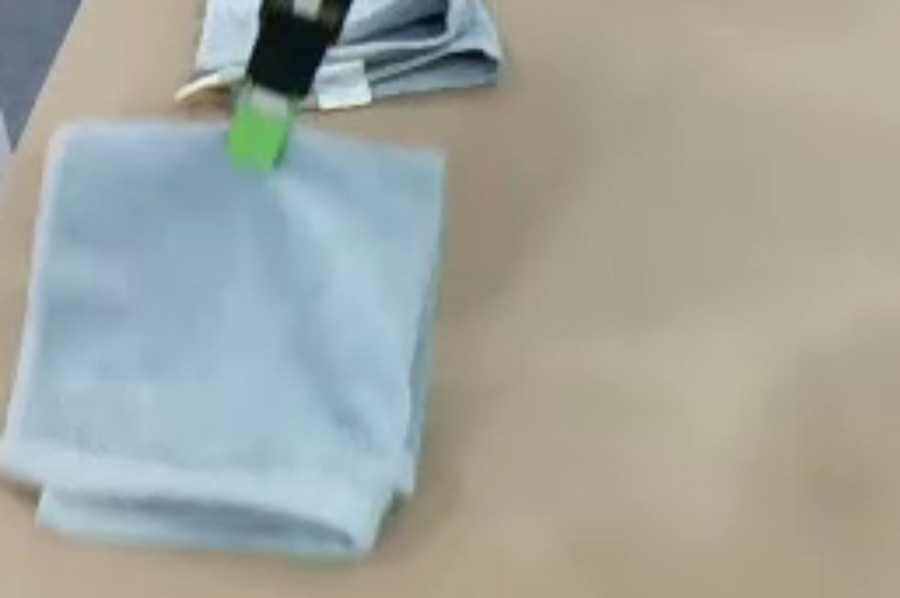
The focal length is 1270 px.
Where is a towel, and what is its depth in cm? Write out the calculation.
Position in the image: (225, 344)
Edges: (182, 544), (217, 129)
Apparent size = √((217 − 182)² + (544 − 129)²) = 416 px
Real size ≈ 17.7 cm
Distance = focal length × real size / apparent size = 1270 × 17.7 / 416 = 54.0 cm
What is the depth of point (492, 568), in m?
0.52
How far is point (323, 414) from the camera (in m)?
0.53
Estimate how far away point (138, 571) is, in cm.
51.1
